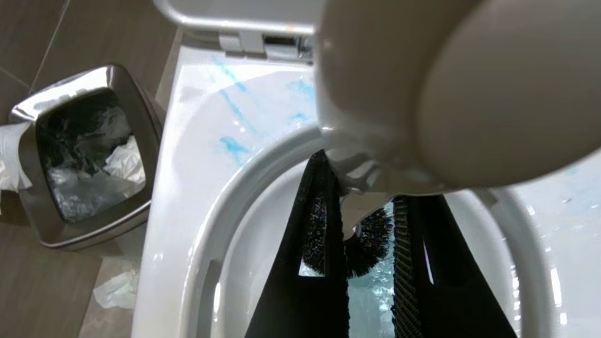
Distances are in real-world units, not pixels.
how far is it the spot at pixel (202, 205) to the spot at pixel (78, 192)
Reply in plain English.
About 28.9 cm.
distance camera the spot at pixel (78, 192)
Reply in plain English.
Depth: 54.6 cm.
What's the camera depth reading for the spot at pixel (228, 332)? Reply in plain English.
Estimated at 38.0 cm.
I'd like the distance from the camera to the spot at pixel (204, 178). Reply in plain English.
The camera is 35.5 cm from the spot at pixel (204, 178).
How far away does the spot at pixel (170, 310) sit from the point where this was shot? Reply in plain English.
The spot at pixel (170, 310) sits about 32.5 cm away.
What is the distance between the camera and the spot at pixel (202, 205)? Reply in plain English.
Around 34.8 cm.
How far into the scene is the spot at pixel (238, 183), counting from the camera? Reply in plain English.
Depth: 35.5 cm.
What is the distance between the camera and the spot at pixel (582, 254)? Reply in plain English.
Around 29.9 cm.
